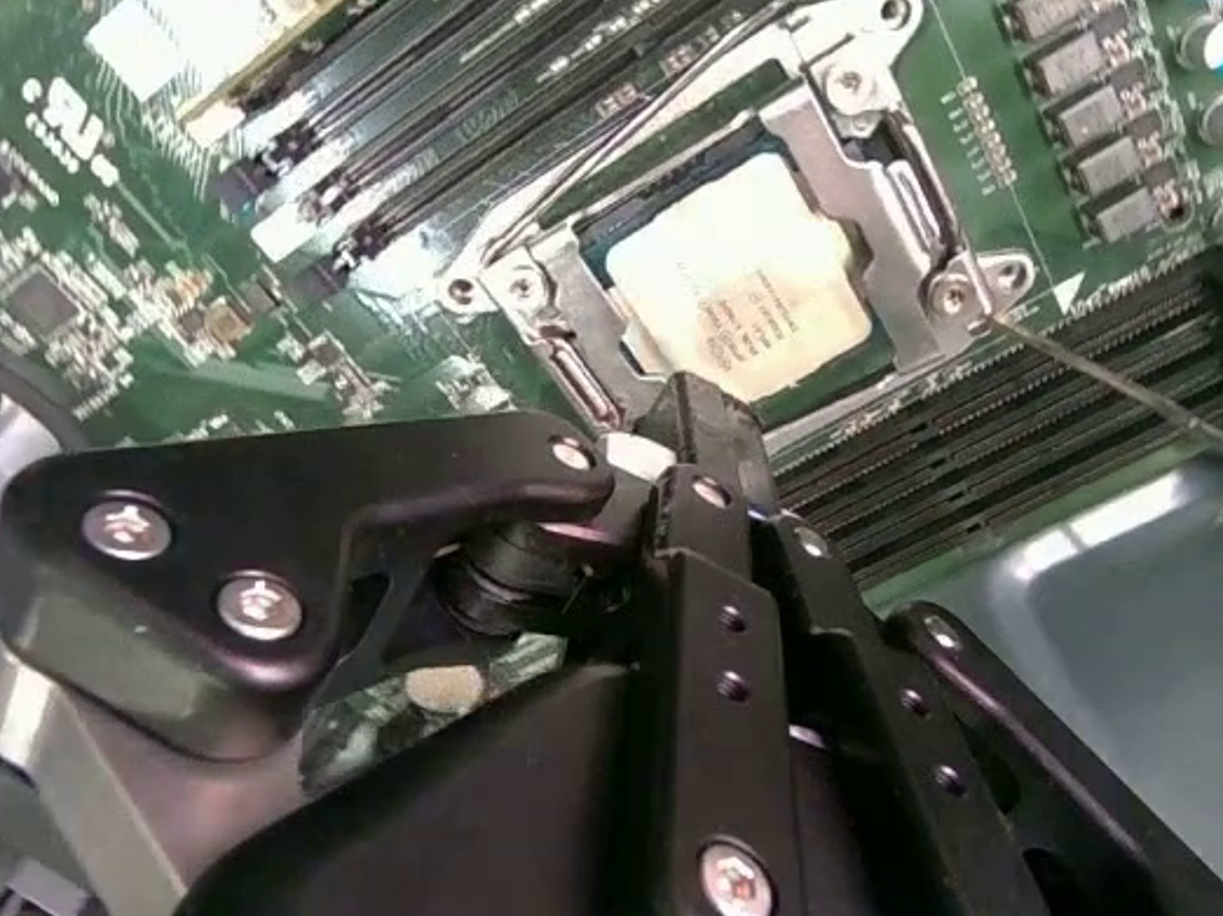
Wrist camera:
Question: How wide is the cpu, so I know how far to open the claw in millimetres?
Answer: 47mm.

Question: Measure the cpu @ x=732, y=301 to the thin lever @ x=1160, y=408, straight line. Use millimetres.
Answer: 98mm.

